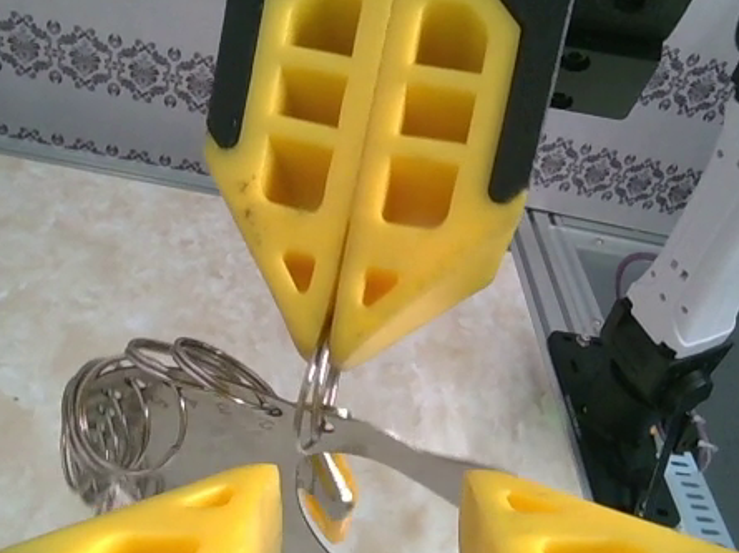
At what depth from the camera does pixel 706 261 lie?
44.5 centimetres

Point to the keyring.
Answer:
(420, 467)

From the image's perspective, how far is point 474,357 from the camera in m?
0.618

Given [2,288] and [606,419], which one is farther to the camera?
[606,419]

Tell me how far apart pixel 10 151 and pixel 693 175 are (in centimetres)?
78.4

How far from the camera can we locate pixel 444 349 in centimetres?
61.7

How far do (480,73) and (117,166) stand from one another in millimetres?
679

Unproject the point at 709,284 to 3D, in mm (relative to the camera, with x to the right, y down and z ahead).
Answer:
(236, 6, 450)

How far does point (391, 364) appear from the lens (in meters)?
0.585

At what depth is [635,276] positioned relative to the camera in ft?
2.589

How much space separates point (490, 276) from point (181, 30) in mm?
638

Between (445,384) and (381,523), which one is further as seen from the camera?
(445,384)

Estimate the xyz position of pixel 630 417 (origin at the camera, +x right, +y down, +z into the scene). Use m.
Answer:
(0.219, 0.118, 0.550)

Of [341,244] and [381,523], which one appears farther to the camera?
[381,523]

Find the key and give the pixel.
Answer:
[326,489]

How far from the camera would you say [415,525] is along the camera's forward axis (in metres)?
0.480

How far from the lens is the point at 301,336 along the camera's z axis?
0.102 m

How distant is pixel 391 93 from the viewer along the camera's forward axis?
97 mm

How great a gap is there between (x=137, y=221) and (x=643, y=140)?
0.575m
